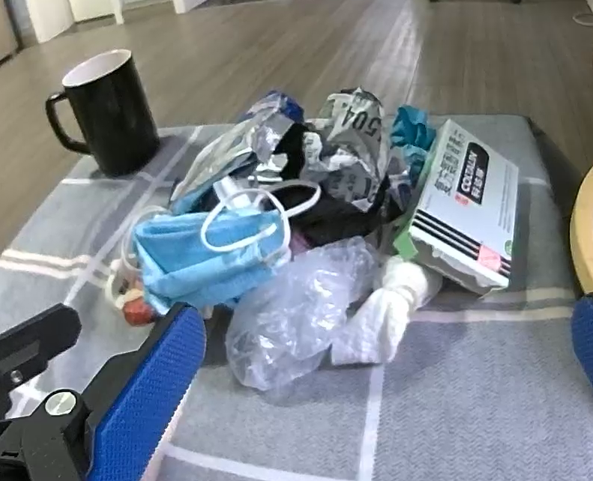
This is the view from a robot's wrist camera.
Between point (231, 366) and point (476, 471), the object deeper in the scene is point (231, 366).
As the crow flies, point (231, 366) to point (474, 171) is 0.21 metres.
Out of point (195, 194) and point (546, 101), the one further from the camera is point (546, 101).
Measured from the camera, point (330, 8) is 1.54 metres away.
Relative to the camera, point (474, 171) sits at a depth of 0.30 metres.
